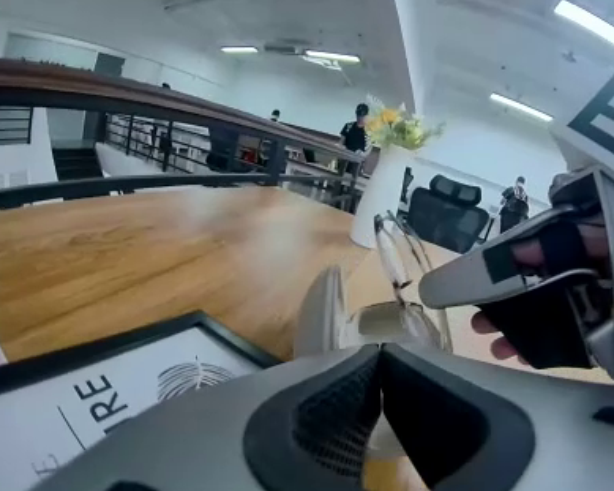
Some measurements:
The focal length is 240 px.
Input: What is the direct line distance between point (576, 289) and point (234, 273)?
A: 6.7 inches
B: 3.4 inches
C: 13.2 inches
Output: C: 13.2 inches
Input: Quick check: how far is point (168, 288) from point (540, 256)?
A: 57.5 inches
B: 27.2 inches
C: 12.8 inches
D: 6.1 inches
Output: C: 12.8 inches
Input: How far away from the viewer does point (234, 273) sit?
A: 3.7 inches
B: 12.6 inches
C: 6.8 inches
Output: B: 12.6 inches
